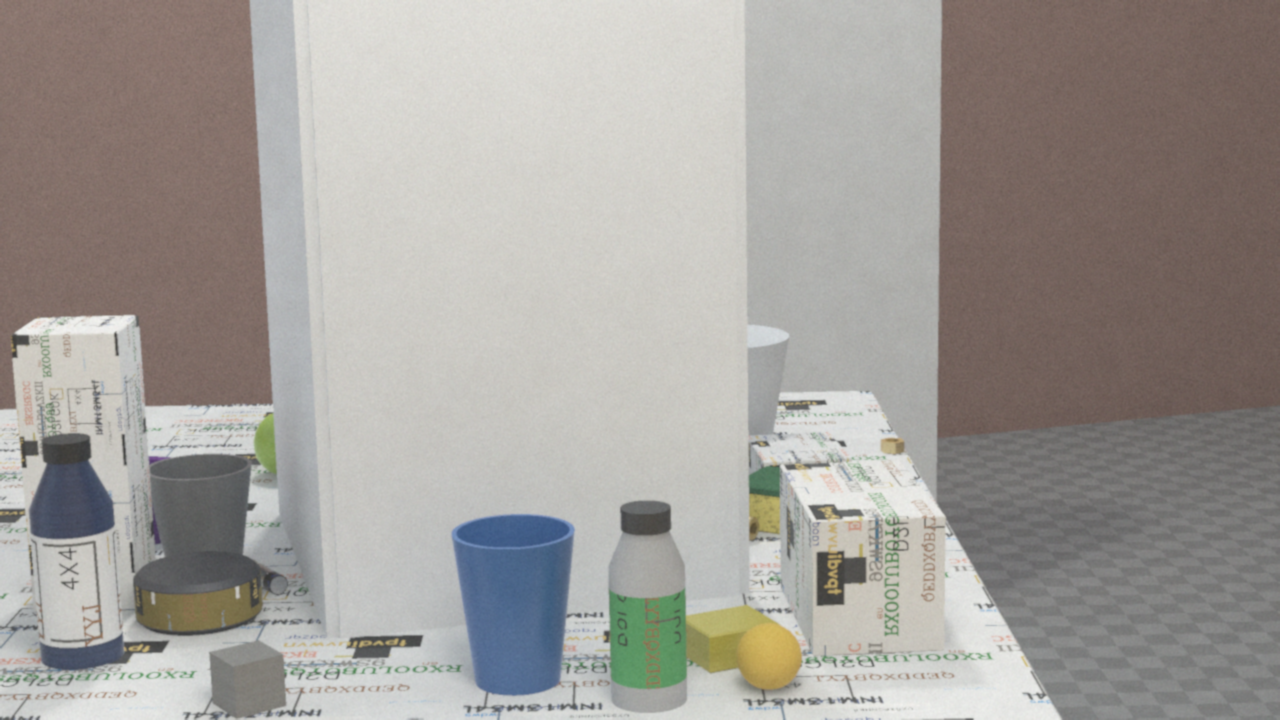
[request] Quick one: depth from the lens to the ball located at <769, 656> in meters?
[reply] 1.20 meters
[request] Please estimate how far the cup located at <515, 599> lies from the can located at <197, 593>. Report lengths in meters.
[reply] 0.25 meters
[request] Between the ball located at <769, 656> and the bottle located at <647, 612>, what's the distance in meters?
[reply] 0.08 meters
